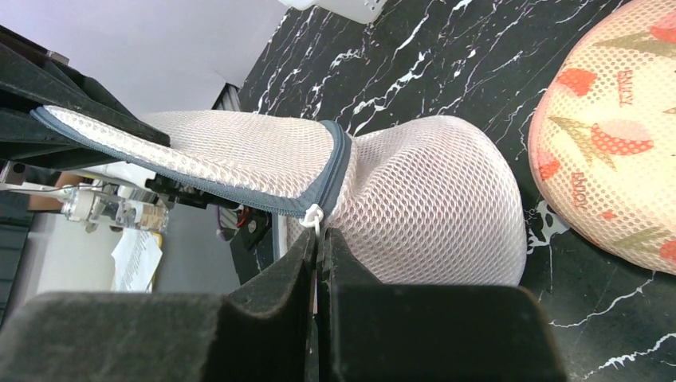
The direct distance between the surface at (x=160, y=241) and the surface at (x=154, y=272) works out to 74mm.
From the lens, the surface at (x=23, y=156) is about 177mm away.
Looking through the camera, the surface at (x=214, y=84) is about 744mm away.
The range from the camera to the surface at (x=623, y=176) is 183mm.
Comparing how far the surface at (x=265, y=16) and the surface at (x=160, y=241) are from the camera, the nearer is the surface at (x=265, y=16).
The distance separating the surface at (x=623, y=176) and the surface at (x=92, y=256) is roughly 2591mm.
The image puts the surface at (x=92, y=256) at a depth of 2117mm.
